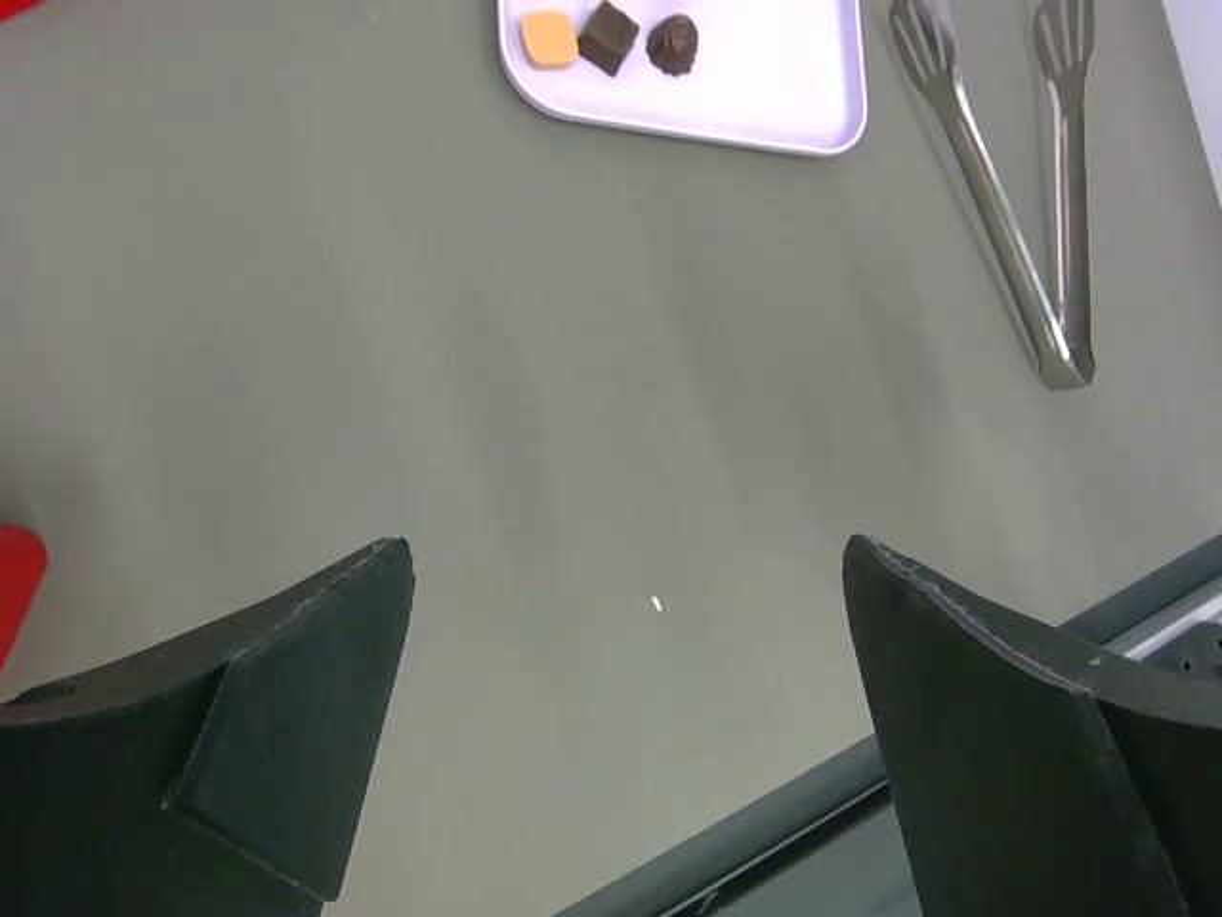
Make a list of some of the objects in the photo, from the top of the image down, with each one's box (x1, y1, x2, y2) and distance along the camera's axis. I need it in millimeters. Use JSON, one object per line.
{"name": "white tray", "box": [498, 0, 867, 157], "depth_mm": 431}
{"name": "metal tongs", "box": [888, 0, 1096, 390], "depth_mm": 493}
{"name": "dark brown chocolate", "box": [579, 0, 640, 76], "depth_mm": 379}
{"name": "orange square candy", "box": [521, 11, 579, 69], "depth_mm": 372}
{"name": "dark brown chocolate", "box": [647, 15, 699, 76], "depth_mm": 393}
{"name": "red object", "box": [0, 525, 48, 667], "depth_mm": 267}

